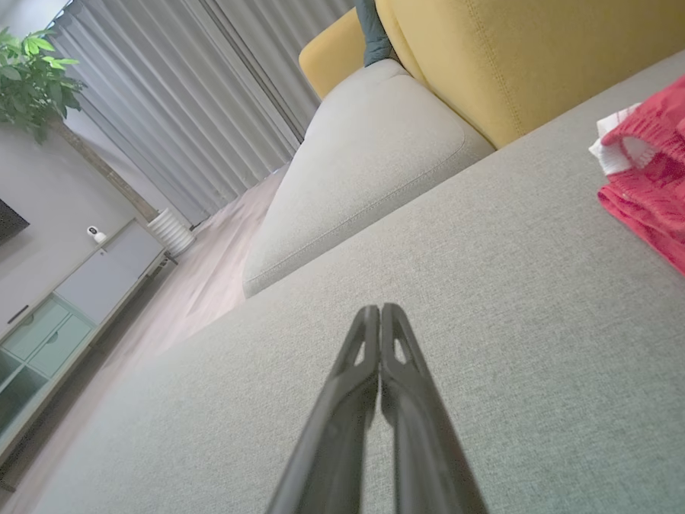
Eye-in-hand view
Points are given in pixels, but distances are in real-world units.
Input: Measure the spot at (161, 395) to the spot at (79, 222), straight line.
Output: 326.9cm
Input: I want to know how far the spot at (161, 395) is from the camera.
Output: 47.8cm
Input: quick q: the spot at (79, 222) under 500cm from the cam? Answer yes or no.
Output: Yes
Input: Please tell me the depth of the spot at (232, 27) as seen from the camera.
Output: 342.2cm
